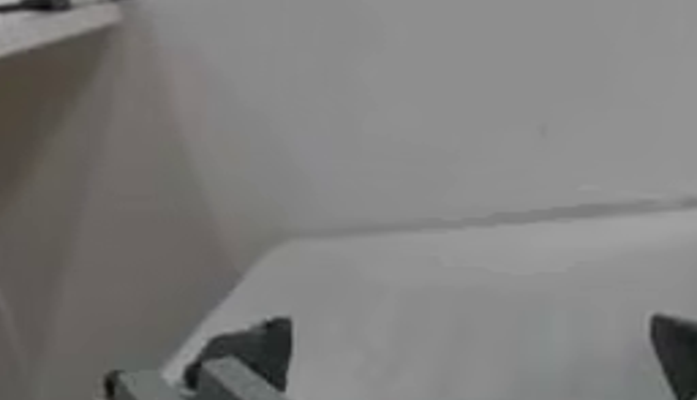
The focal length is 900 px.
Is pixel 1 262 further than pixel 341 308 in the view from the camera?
Yes

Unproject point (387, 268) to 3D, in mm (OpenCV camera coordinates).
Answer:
(30, 48, 657)

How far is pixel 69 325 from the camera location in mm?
854

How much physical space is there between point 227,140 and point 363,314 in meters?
0.226

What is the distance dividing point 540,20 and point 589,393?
0.992ft

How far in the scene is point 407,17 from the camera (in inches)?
26.50

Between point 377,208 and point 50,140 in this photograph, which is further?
point 50,140

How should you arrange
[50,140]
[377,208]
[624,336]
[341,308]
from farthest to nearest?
[50,140]
[377,208]
[341,308]
[624,336]

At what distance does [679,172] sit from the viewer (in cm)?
65.6

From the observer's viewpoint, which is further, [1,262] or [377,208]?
[1,262]

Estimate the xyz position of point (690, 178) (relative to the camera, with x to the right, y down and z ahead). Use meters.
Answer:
(0.256, -0.016, 0.655)

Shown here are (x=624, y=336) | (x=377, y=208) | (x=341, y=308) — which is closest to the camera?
(x=624, y=336)

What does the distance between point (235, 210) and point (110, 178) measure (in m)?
0.115

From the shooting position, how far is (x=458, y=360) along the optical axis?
511 mm

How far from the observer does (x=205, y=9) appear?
0.716 m

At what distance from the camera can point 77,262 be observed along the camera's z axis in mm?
828

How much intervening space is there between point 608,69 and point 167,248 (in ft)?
1.325

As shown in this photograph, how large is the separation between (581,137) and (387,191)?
16.0cm

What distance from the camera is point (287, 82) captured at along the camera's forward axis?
0.718 m

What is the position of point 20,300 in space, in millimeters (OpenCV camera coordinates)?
(-299, 90, 858)

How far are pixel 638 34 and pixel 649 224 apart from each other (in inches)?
5.44

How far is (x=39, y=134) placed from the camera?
2.606 feet

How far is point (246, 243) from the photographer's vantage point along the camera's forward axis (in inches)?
30.58
